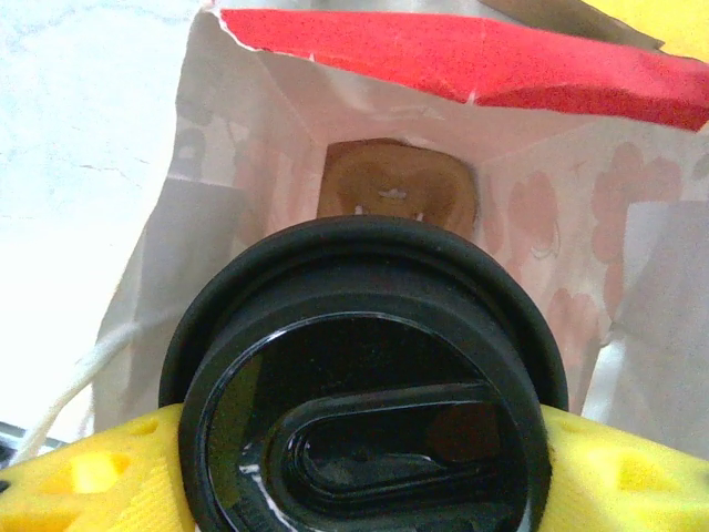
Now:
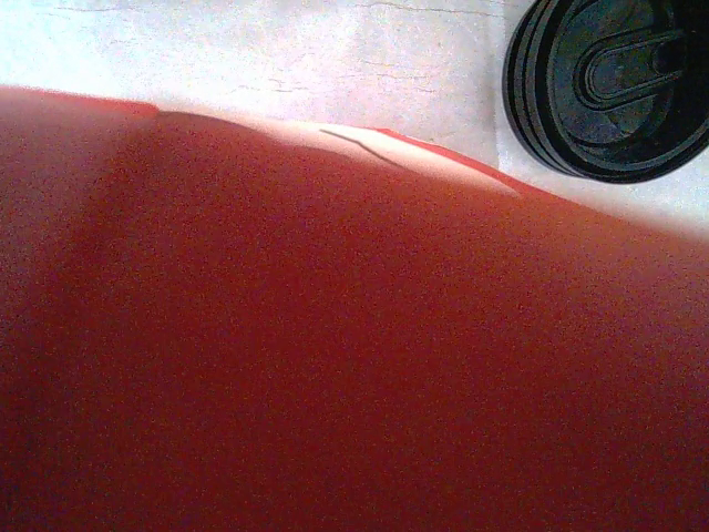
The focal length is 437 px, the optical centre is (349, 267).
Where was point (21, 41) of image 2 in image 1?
[148, 55]
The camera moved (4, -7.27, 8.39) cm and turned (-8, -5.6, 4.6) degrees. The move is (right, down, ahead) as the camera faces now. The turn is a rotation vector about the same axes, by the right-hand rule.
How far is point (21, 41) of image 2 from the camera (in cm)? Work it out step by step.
Same point in image 1: (148, 55)
Lens distortion: small
With the camera's turn undone = (148, 55) rotated by (8, 5.6, -4.6) degrees = (165, 1)
Disparity in x = 165 - 21 = 144 px
Pixels from centre = 165 - 349 = -184 px
Depth = (focal length * move right - pixels from centre * move ahead) / disparity = (437 * 4 - (-184) * 8.39) / 144 = (1748 - (-1543.76)) / 144 = 3291.76 / 144 = 22.9 cm
